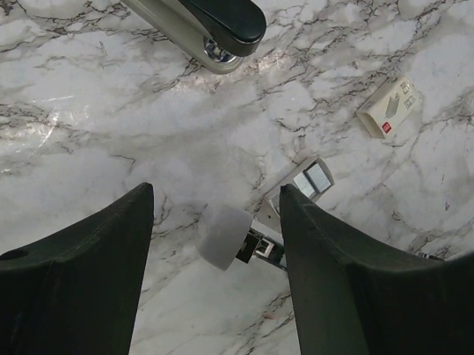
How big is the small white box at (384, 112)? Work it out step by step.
Real size ≈ 5.7 cm
Edges: (368, 129), (412, 84)
Size in the image = √((412 - 368)² + (129 - 84)²) = 63 px
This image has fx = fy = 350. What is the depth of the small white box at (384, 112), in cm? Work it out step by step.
Depth = focal length × real size / size in the image = 350 × 5.7 / 63 = 31.7 cm
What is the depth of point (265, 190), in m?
0.281
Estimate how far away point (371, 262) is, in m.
0.066
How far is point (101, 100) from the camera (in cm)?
23.5
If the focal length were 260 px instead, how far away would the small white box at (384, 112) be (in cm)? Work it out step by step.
Depth = focal length × real size / size in the image = 260 × 5.7 / 63 = 23.5 cm
